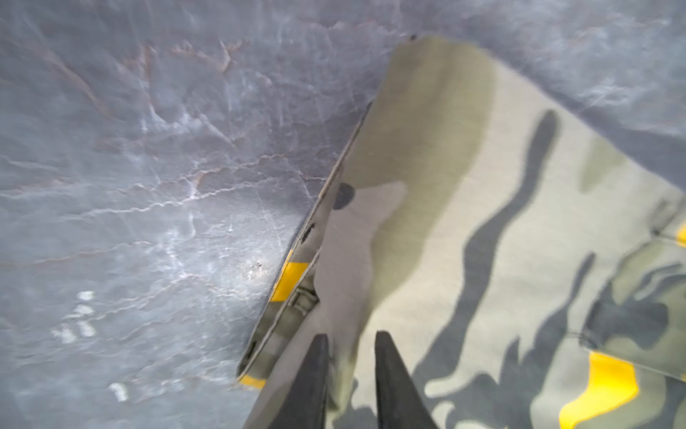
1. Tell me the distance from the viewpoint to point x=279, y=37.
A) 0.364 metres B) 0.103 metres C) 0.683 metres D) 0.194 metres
B
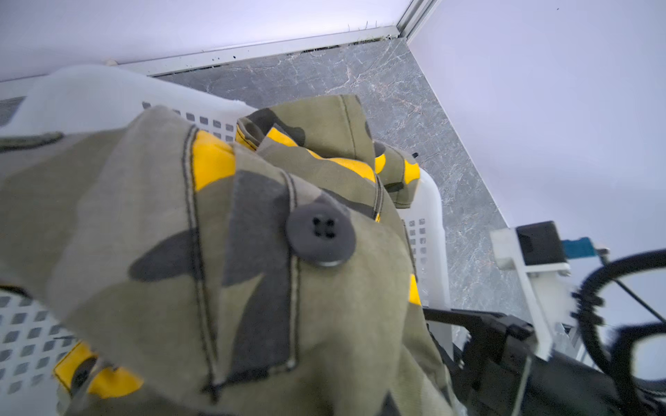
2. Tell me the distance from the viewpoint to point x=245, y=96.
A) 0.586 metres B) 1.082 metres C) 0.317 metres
C
